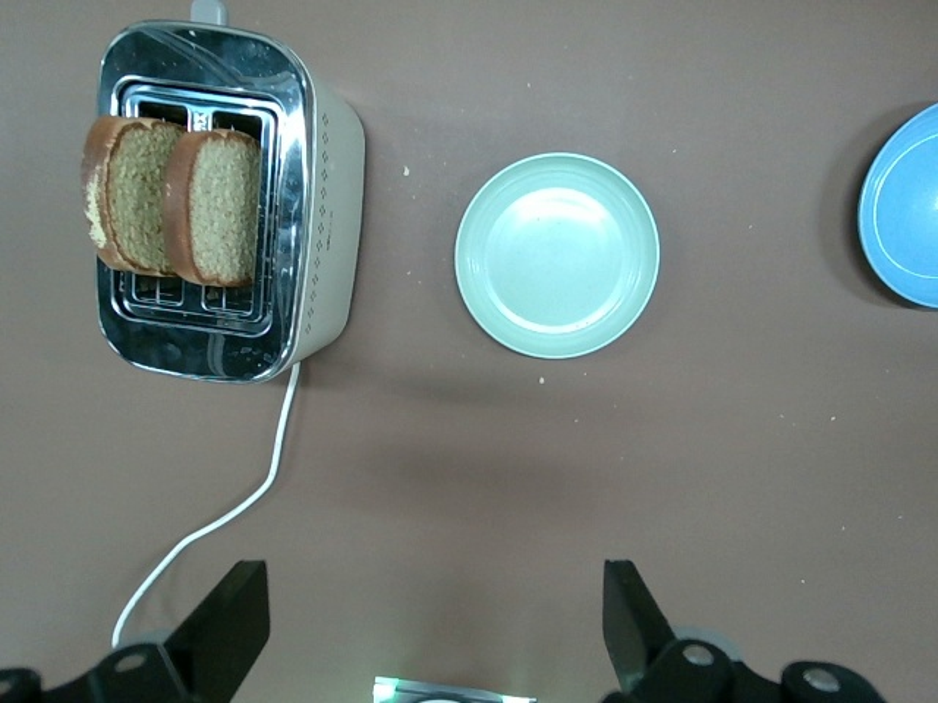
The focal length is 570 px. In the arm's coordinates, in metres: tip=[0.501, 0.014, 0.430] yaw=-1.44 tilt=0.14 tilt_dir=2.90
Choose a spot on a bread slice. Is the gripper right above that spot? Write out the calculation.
Bread slice: at (213, 169)
Going straight down, the gripper lands at: (484, 329)
Error right in the picture ≈ -0.169 m
Error up in the picture ≈ 0.141 m
Picture right, in the arm's axes = (cos(yaw), sin(yaw)) = (cos(-1.44), sin(-1.44)) = (0.130, -0.991)
Picture up, in the arm's axes = (-sin(yaw), cos(yaw)) = (0.991, 0.130)
Move = error right × picture right + error up × picture up = -0.169 × (0.130, -0.991) + 0.141 × (0.991, 0.130) = (0.118, 0.186) m
New position = tip + move = (0.501, 0.014) + (0.118, 0.186) = (0.619, 0.200) m
Length of the move = √(0.118² + 0.186²) = 0.220 m
Lined up (within 0.02 m)? 0.220 ≥ 0.02, so no
